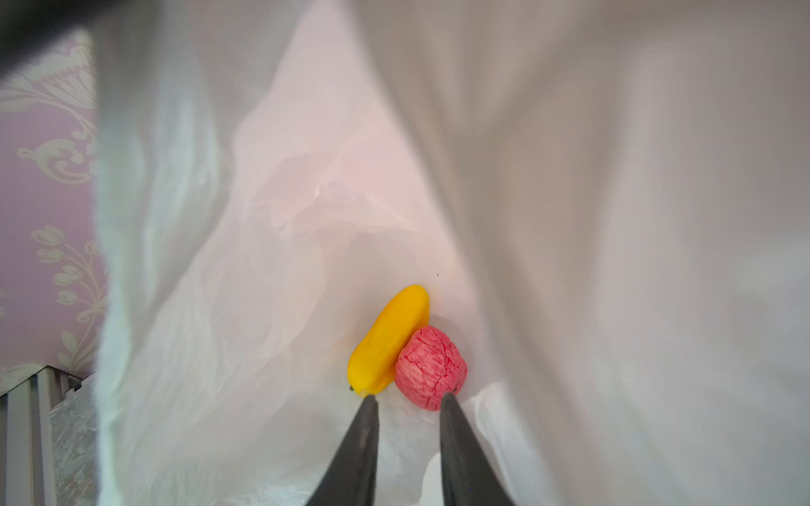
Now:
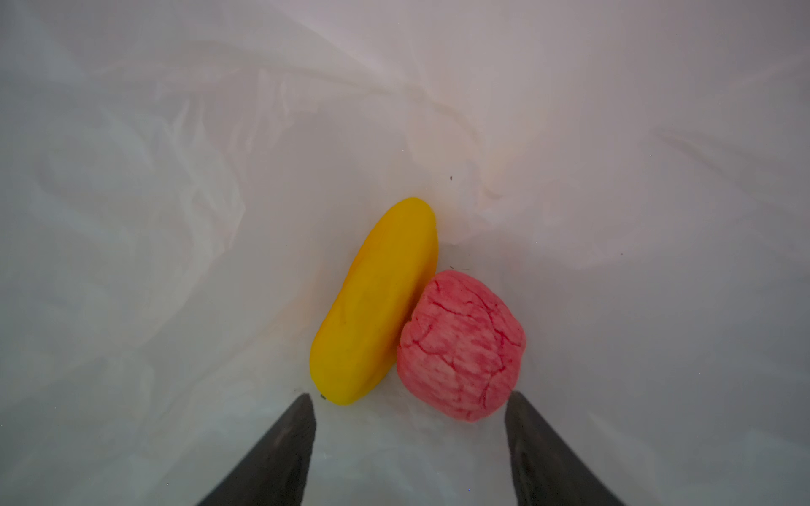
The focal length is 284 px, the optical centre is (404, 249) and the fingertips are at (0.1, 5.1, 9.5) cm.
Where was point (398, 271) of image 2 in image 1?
[403, 322]
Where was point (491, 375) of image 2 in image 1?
[440, 377]
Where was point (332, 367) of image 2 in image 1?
[361, 369]
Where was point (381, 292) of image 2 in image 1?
[394, 331]
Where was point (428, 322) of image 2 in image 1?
[413, 347]
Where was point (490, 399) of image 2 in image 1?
[438, 390]
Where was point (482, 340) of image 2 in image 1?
[438, 359]
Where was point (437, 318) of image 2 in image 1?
[418, 345]
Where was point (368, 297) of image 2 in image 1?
[385, 334]
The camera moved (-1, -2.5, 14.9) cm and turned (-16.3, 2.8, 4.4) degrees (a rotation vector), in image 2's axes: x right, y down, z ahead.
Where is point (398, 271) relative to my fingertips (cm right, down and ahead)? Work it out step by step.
Match in image 1: (403, 322)
Lens distortion: small, but non-square pixels can throw off triangulation
Depth ≈ 16.2 cm
Right of the camera = (x - centre x) × depth / focal length = (398 - 404) × 16.2 / 284 = -0.3 cm
Down from the camera = (y - centre y) × depth / focal length = (271 - 249) × 16.2 / 284 = 1.3 cm
Offset = (right, down, depth) - fingertips = (-0.3, 1.3, 16.2) - (0.1, 5.1, 9.5) = (-0.4, -3.8, 6.7) cm
Would closing now pinch that exact spot? no
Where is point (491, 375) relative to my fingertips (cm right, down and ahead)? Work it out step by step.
Match in image 1: (440, 377)
Lens distortion: small, but non-square pixels can throw off triangulation
Depth ≈ 12.9 cm
Right of the camera ≈ 4.0 cm
Down from the camera ≈ 5.3 cm
Offset = (right, down, depth) - fingertips = (4.0, 5.3, 12.9) - (0.1, 5.1, 9.5) = (3.9, 0.2, 3.4) cm
Would closing now pinch that exact spot? no
